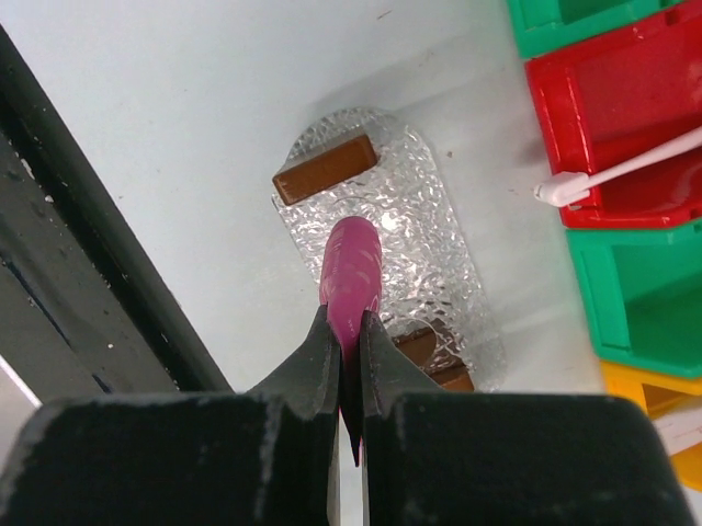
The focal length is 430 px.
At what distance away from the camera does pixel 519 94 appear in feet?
1.00

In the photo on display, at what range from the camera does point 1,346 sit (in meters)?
0.36

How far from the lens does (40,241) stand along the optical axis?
0.33 m

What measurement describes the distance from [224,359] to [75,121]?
0.22 m

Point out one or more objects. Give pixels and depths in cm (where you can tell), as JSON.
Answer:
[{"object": "yellow bin", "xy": [658, 411], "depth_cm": 35.1}, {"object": "magenta toothpaste", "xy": [351, 273], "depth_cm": 14.4}, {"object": "red bin", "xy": [614, 89], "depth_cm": 30.2}, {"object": "clear bumpy tray", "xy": [428, 235]}, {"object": "white toothbrush", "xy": [631, 167], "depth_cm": 28.1}]

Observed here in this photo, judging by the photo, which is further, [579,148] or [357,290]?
[579,148]

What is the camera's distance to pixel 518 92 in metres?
0.30

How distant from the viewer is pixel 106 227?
1.109 feet

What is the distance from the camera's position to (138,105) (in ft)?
0.98

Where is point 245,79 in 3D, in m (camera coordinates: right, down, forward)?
(-0.077, -0.129, 0.295)

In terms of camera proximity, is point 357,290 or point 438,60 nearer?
point 357,290

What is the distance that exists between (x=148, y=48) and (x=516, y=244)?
30.5 centimetres

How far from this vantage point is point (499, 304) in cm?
36.4

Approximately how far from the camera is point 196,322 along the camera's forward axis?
36.3 cm

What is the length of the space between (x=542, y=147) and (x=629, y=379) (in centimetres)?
19.7

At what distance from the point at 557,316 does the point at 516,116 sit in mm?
174

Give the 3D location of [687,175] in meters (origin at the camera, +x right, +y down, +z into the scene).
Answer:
(0.222, -0.060, 0.284)

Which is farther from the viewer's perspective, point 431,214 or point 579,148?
point 431,214
